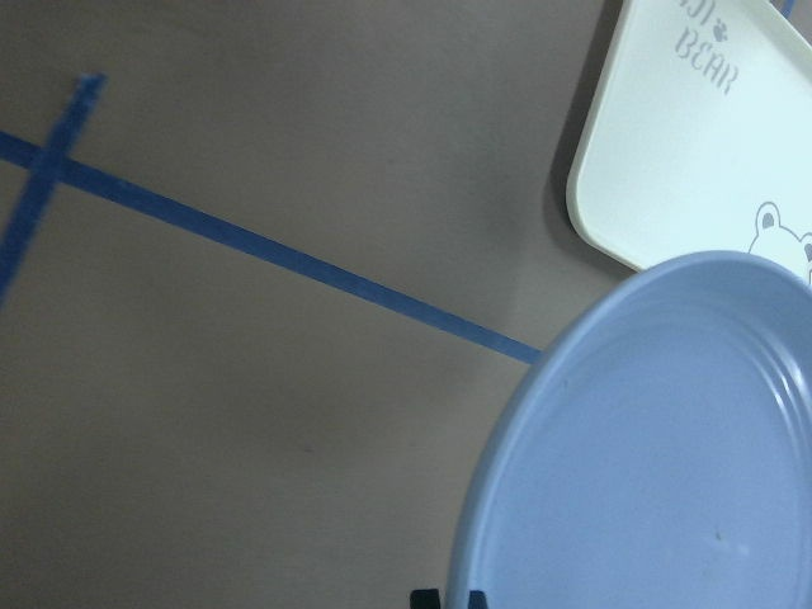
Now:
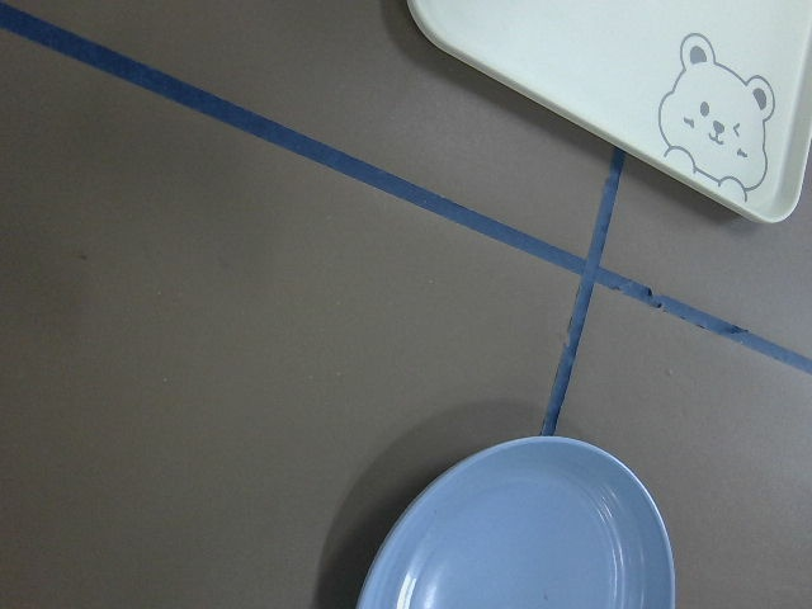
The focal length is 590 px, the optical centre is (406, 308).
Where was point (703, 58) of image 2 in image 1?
[772, 223]
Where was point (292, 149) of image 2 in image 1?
[461, 339]
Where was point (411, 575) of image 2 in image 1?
out of view
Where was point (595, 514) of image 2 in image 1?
out of view
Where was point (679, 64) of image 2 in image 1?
[754, 230]
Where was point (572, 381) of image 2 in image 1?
hidden
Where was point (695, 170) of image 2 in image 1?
hidden
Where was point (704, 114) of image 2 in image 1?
hidden
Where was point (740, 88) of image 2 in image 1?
[796, 244]
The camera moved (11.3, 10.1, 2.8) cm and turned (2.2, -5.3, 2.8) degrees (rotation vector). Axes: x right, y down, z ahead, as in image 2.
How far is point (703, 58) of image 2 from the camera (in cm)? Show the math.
Same point in image 1: (772, 223)
Lens distortion: small
Without the rotation = (772, 223) rotated by (-2.2, 5.3, -2.8) degrees = (846, 221)
Shift in y = 221 - 58 = 163 px
Pixels from centre = 221 - 308 = -87 px
Depth = (focal length * move down - pixels from centre * move ahead) / shift = (590 * 10.1 - (-87) * 2.8) / 163 = (5959 - (-243.6)) / 163 = 6202.6 / 163 = 38.1 cm
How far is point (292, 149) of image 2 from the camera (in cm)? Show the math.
Same point in image 1: (461, 339)
Lens distortion: small
Without the rotation = (461, 339) rotated by (-2.2, 5.3, -2.8) degrees = (519, 358)
Shift in x = 519 - 292 = 227 px
Pixels from centre = 519 - 406 = 113 px
Depth = (focal length * move right - pixels from centre * move ahead) / shift = (590 * 11.3 - 113 * 2.8) / 227 = (6667 - 316.4) / 227 = 6350.6 / 227 = 28.0 cm
